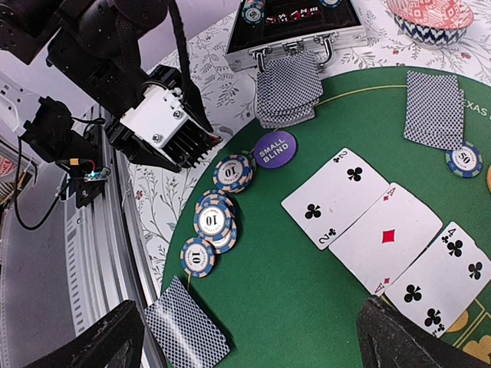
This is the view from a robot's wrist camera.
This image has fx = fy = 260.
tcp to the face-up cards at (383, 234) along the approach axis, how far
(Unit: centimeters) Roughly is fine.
9

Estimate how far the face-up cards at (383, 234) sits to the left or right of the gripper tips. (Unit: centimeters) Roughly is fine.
right by 11

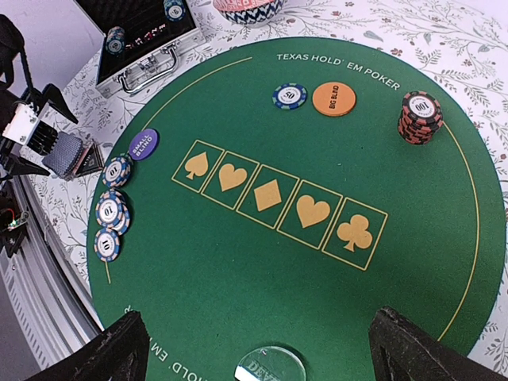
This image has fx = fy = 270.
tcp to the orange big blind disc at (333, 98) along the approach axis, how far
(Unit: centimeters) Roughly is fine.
23

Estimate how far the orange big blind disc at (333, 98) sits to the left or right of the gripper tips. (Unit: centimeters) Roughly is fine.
right by 9

